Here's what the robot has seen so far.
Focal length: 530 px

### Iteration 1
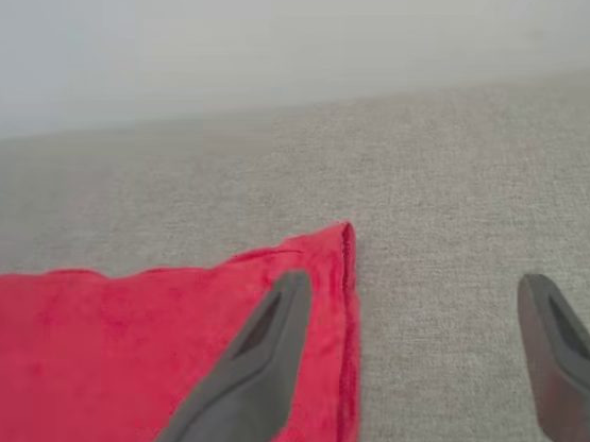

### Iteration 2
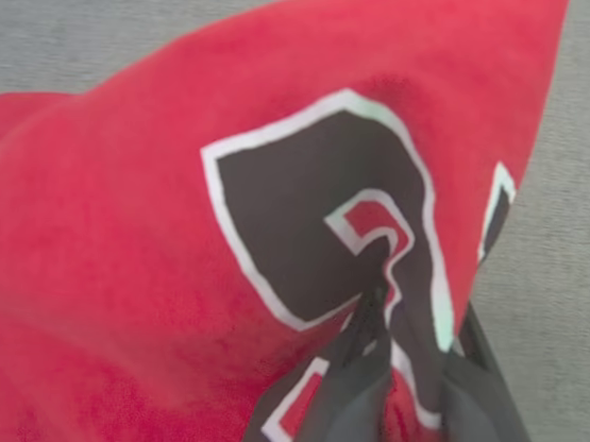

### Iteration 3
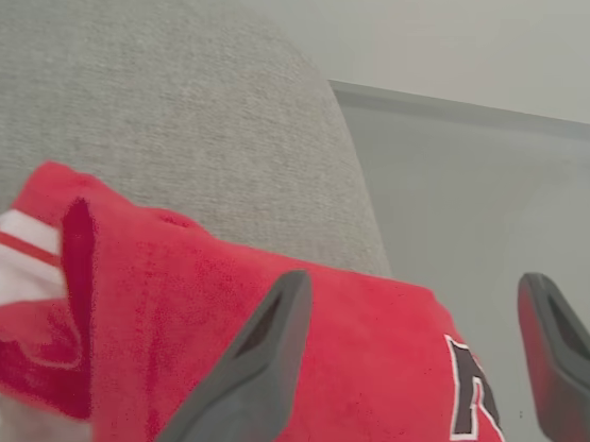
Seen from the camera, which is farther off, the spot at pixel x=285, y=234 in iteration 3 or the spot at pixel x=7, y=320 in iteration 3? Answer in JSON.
{"value": "spot at pixel x=285, y=234 in iteration 3"}
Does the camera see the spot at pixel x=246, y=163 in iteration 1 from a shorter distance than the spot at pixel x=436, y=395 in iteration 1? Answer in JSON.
{"value": false}
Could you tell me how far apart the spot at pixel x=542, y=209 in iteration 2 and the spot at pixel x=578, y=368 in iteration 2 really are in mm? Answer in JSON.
{"value_mm": 65}
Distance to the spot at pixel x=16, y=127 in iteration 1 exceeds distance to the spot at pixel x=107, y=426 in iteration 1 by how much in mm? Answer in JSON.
{"value_mm": 396}
